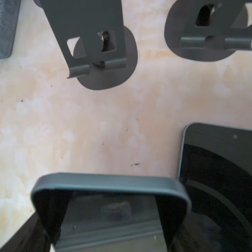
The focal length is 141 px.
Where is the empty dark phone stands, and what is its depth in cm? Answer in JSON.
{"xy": [91, 26], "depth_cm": 10.8}
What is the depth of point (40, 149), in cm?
17.9
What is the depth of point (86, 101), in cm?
17.6
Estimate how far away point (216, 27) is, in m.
0.12
